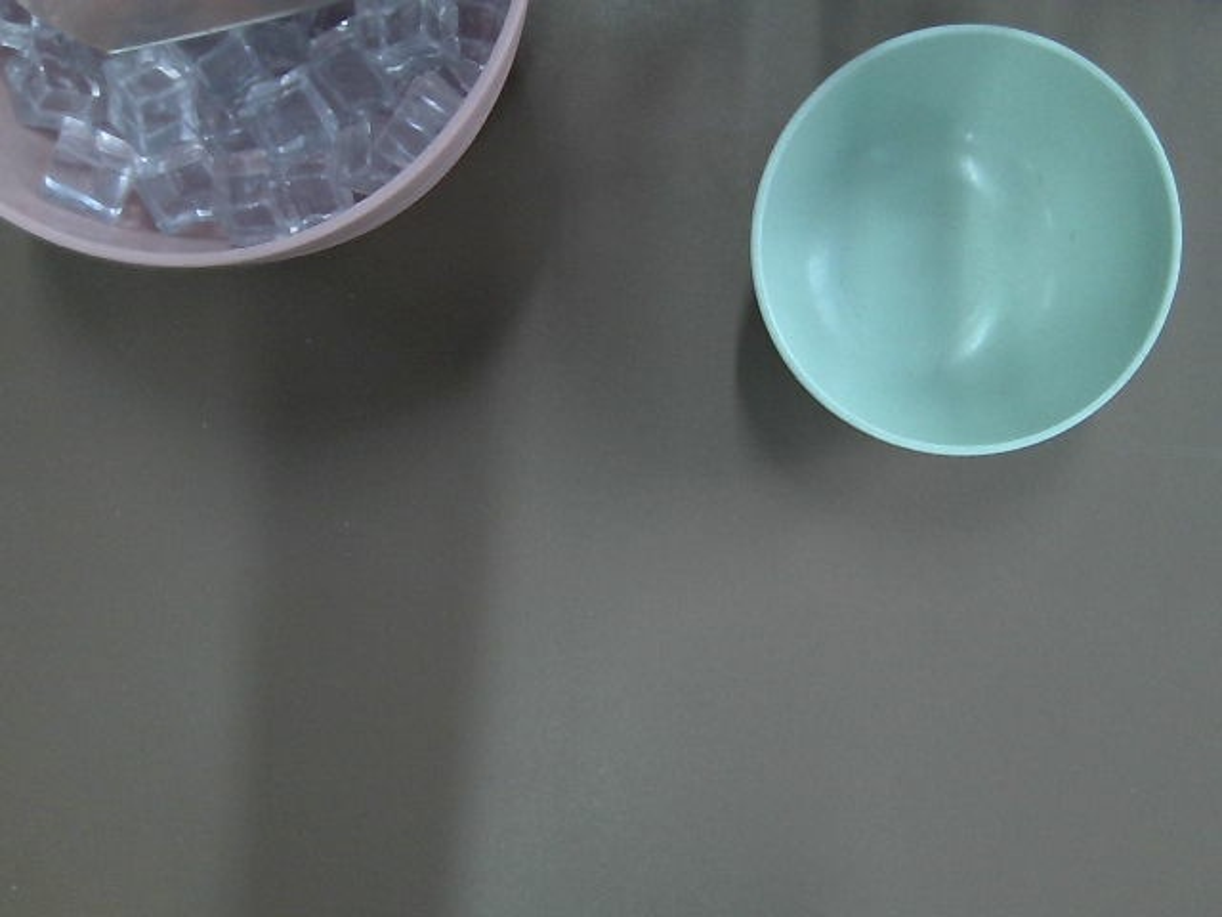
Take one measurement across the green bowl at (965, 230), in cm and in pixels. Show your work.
True size ~ 13.8 cm
Edges: (751, 240), (1180, 240)
Size in the image = 1180 - 751 = 429 px
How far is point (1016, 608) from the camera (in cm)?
33.9
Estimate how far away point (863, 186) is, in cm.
32.5
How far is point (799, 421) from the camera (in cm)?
33.8
